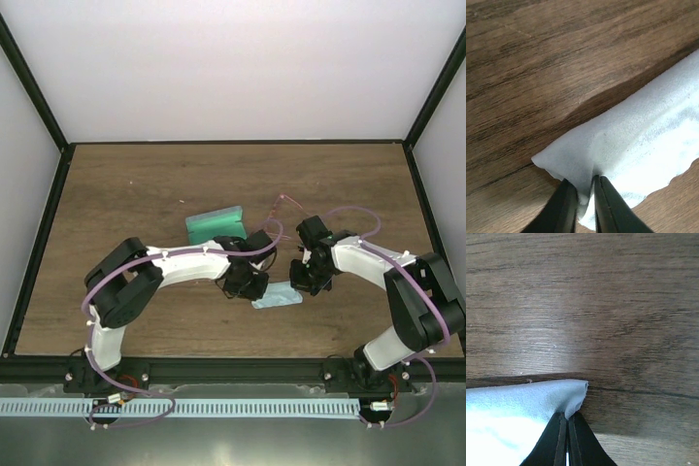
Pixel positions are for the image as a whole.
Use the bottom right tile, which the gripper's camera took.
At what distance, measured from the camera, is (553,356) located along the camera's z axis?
0.272ft

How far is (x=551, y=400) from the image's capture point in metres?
0.088

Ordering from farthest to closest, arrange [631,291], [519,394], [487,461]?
[487,461] > [519,394] > [631,291]

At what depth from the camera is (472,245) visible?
0.228ft

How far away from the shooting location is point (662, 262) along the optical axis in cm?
6.3

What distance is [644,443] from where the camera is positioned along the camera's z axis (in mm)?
93

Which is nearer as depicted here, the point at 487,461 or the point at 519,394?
the point at 519,394

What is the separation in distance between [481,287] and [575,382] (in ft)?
0.176

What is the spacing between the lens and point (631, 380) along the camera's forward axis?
0.081 m

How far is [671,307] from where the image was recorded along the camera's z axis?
6.8cm

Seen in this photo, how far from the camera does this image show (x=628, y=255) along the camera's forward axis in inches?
2.50

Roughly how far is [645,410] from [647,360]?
23mm

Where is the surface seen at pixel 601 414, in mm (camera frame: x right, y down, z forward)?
(8, 29, 91)

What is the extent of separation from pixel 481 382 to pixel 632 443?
78 mm

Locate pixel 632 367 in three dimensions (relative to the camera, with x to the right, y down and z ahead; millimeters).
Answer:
(19, 7, 79)

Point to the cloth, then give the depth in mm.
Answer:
(492, 418), 98 mm

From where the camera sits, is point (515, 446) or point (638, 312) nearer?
point (638, 312)
